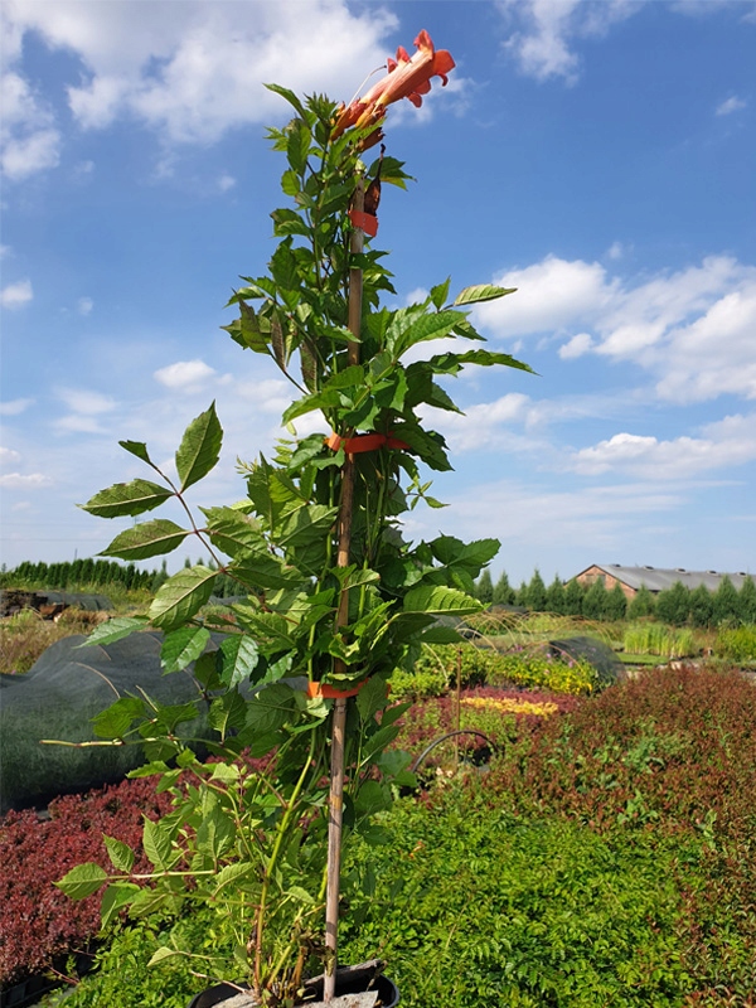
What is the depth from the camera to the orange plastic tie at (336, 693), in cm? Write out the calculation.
Edges: (306, 687), (362, 687)
Physical span parallel to the image plane ≈ 10.7 cm
Span in the image = 362 − 306 = 56 px
Focal length ≈ 730 px
Distance = focal length × physical span / span in the image = 730 × 10.7 / 56 = 139.5 cm
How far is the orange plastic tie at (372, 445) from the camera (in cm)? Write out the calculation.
Edges: (326, 445), (406, 444)
Physical span parallel to the image plane ≈ 15.7 cm
Span in the image = √((406 − 326)² + (445 − 444)²) = 80 px
Distance = focal length × physical span / span in the image = 730 × 15.7 / 80 = 143.3 cm
